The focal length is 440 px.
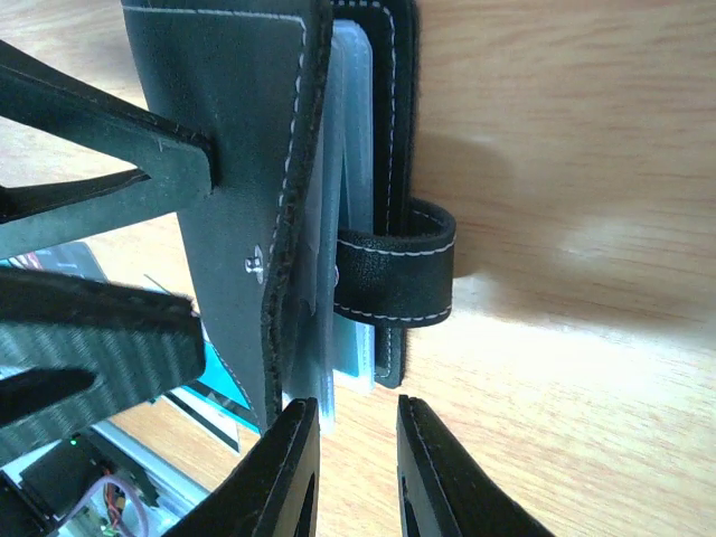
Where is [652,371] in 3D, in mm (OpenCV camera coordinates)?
(60, 22, 88)

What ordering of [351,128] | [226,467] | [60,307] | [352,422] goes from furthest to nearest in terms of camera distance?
[226,467] > [352,422] > [351,128] > [60,307]

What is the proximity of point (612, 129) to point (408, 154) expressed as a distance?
37 millimetres

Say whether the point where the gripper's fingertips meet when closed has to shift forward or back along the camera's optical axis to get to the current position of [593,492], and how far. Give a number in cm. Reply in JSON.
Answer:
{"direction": "forward", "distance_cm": 1.9}

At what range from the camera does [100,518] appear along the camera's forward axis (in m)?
0.46

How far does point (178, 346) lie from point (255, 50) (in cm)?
5.1

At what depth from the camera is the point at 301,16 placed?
6.3 centimetres

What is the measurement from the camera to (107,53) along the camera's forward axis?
13.4 cm

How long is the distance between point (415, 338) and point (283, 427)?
54mm

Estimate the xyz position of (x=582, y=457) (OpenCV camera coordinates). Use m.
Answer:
(0.057, 0.048, 0.110)

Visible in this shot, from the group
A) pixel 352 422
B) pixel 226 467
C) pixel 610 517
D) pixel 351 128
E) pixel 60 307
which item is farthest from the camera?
pixel 226 467

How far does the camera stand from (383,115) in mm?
88

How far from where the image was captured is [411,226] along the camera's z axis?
0.10 meters

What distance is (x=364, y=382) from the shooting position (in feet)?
0.39

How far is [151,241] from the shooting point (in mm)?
180

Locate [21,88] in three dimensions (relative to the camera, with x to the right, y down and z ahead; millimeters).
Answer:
(-63, -33, 82)

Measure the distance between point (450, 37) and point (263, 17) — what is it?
0.03m

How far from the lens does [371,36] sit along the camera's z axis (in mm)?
81

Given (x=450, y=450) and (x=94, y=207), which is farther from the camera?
(x=94, y=207)

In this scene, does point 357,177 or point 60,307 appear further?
point 357,177

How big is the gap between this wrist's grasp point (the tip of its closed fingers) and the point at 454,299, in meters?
0.04

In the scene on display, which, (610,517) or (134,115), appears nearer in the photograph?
(134,115)

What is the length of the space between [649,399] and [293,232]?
0.08 m

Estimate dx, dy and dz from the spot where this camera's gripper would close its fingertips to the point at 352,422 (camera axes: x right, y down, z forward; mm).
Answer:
(-1, 25, 68)

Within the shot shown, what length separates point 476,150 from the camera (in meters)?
0.09

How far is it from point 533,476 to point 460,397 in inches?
1.21

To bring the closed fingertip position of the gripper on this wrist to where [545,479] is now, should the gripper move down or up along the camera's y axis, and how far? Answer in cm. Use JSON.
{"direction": "down", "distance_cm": 2.6}
